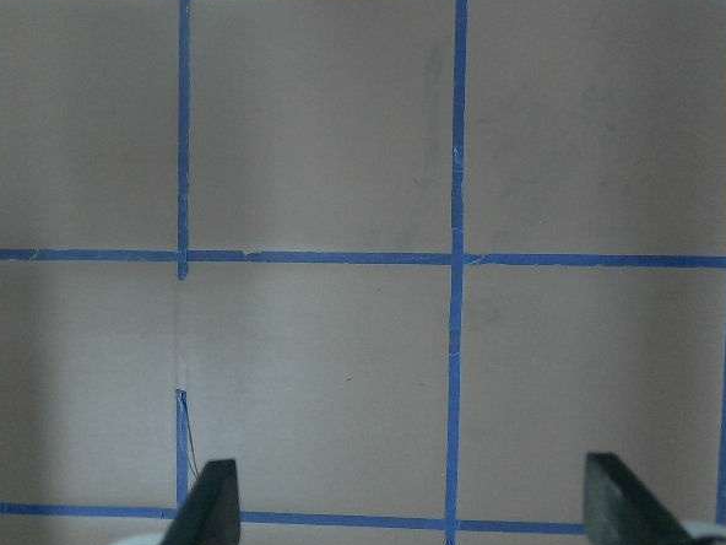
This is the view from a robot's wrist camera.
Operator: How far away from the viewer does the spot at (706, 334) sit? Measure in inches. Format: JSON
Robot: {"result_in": 19.5}
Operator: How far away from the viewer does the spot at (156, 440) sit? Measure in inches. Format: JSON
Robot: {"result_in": 20.8}
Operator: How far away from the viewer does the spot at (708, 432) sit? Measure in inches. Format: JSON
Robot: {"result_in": 19.7}
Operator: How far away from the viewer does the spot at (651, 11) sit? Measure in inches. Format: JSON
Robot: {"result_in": 18.8}
